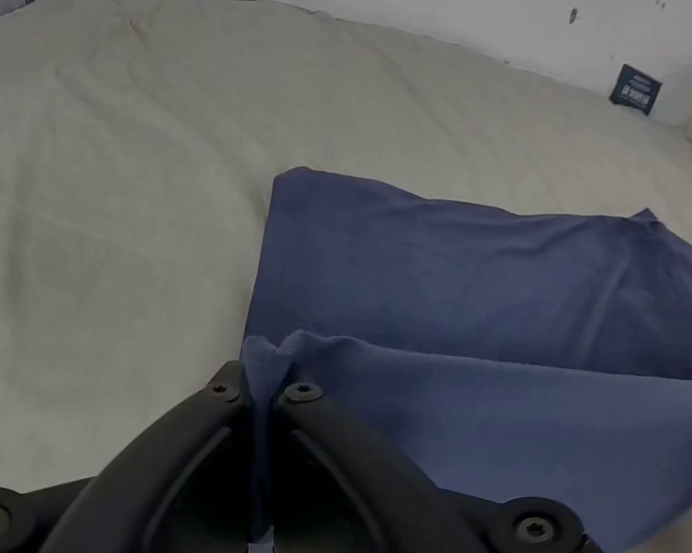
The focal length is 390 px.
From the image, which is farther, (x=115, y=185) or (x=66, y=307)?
(x=115, y=185)

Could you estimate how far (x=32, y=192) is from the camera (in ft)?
0.862

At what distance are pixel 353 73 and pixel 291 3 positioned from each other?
1.600ft

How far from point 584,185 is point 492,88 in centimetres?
28.6

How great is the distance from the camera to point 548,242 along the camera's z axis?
380 mm

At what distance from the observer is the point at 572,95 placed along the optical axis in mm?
785

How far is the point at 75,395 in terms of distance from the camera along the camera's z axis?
0.643ft

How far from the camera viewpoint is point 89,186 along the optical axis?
0.932ft

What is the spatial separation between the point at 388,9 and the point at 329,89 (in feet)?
1.765

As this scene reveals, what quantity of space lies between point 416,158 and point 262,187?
189mm

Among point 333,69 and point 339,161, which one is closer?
point 339,161

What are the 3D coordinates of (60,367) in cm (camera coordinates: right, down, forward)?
(-17.7, 6.9, 20.1)

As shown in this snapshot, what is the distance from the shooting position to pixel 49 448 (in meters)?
0.172

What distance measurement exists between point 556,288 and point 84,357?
389mm

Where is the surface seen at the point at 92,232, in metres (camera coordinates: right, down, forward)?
(-0.201, -0.028, 0.262)

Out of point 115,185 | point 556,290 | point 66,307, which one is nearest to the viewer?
point 66,307

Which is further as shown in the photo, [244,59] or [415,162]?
[244,59]

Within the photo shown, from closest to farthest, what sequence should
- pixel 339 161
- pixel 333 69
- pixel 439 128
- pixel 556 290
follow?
pixel 556 290
pixel 339 161
pixel 439 128
pixel 333 69

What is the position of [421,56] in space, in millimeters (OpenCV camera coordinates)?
(166, -424, 679)

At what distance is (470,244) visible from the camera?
1.155 ft

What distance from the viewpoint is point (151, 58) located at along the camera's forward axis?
1.464 ft

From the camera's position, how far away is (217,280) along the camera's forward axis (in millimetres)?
268

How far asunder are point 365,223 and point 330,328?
0.352 ft
